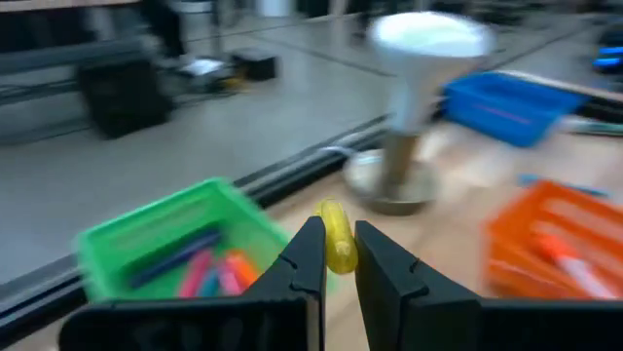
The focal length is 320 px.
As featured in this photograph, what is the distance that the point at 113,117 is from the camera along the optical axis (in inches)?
83.74

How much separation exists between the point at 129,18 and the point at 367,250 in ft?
9.623

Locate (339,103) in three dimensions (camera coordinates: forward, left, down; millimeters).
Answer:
(2603, -205, -615)

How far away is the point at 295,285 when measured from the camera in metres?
0.063

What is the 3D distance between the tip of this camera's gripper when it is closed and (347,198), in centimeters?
23.4

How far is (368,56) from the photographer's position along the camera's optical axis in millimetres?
3786

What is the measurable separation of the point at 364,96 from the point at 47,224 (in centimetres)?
231.7

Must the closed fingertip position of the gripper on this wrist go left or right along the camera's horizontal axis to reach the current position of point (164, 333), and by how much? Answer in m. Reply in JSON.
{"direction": "left", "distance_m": 0.028}

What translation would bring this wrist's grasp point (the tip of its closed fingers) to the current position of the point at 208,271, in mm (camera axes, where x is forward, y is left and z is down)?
(146, 96, 56)

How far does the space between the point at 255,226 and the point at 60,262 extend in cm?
148.8

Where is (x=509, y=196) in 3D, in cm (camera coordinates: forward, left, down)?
(34.5, -21.6, 2.0)

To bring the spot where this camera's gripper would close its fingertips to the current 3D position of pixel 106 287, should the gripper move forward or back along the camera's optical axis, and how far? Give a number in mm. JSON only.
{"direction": "forward", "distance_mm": 88}

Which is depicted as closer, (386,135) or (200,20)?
(386,135)

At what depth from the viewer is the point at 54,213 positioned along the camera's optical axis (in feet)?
5.102

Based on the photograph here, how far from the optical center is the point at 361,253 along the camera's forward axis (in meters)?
0.089

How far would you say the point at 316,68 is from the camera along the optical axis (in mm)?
3364

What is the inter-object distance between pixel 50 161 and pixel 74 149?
15.2cm

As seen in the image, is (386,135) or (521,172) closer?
(386,135)

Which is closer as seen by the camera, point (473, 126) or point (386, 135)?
point (386, 135)

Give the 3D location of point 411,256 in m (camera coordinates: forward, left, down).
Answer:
(0.077, -0.024, 0.019)

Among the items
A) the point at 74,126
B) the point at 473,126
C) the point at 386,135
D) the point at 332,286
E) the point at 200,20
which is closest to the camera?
the point at 332,286

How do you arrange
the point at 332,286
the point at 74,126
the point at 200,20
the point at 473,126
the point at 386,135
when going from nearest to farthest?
the point at 332,286 < the point at 386,135 < the point at 473,126 < the point at 74,126 < the point at 200,20

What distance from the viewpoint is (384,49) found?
252 mm

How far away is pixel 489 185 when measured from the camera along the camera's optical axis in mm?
363

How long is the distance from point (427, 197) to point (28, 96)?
297.7 cm

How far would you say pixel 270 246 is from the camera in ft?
0.758

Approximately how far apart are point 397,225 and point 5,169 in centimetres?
248.8
